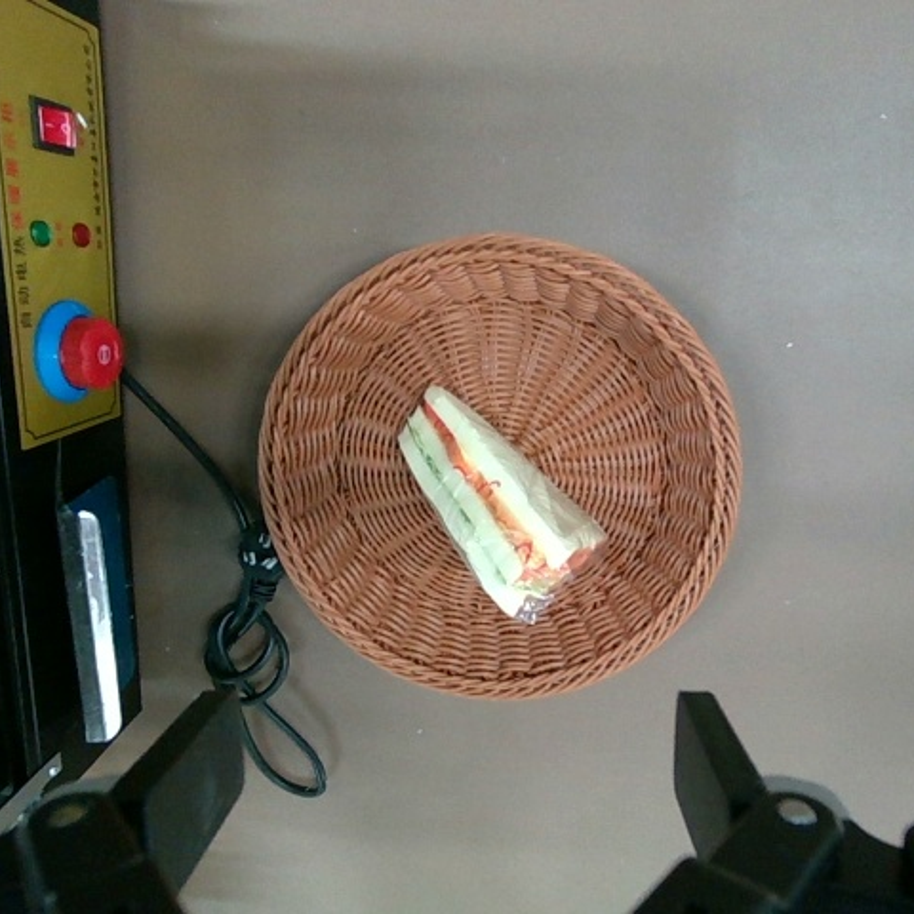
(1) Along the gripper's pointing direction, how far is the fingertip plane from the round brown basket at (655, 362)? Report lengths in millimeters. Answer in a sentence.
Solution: The forward offset of the round brown basket at (655, 362) from the gripper's fingertips along the tool axis is 303 mm.
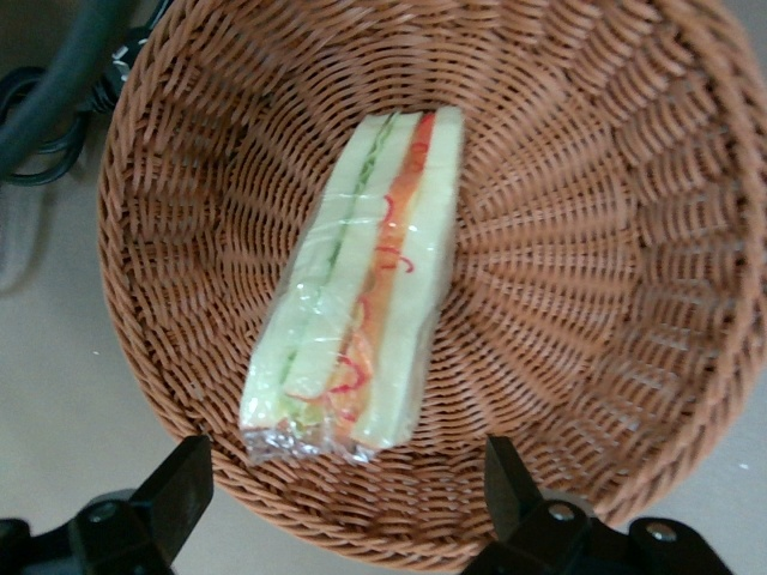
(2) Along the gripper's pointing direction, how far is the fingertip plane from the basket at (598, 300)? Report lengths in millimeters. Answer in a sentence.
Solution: The forward offset of the basket at (598, 300) from the gripper's fingertips along the tool axis is 65 mm.
